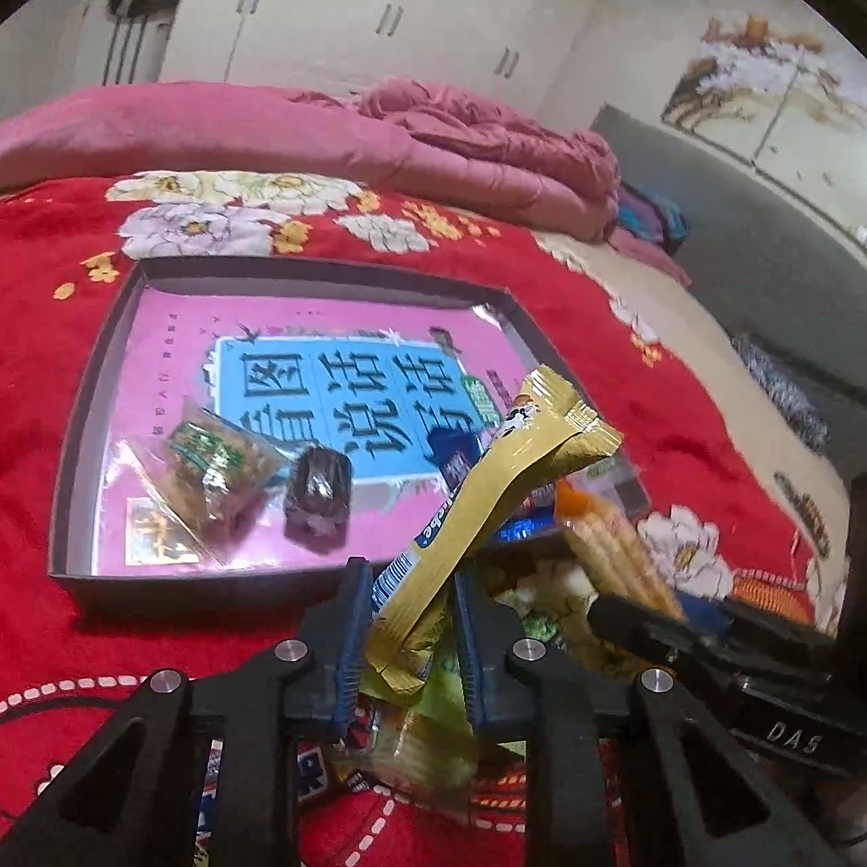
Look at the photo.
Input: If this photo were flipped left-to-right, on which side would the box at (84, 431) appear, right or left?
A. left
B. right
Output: B
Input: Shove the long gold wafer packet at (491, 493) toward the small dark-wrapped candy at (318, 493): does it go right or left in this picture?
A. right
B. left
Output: B
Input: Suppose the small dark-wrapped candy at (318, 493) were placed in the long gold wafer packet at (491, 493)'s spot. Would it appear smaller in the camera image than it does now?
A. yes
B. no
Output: B
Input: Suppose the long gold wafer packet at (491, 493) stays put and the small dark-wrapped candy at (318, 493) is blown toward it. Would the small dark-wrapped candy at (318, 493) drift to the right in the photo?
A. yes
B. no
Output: A
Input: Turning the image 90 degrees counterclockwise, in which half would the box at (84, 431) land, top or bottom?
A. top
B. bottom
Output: B
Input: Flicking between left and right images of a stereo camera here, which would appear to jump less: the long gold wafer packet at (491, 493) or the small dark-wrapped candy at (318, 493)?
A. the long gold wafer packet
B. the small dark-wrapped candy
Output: B
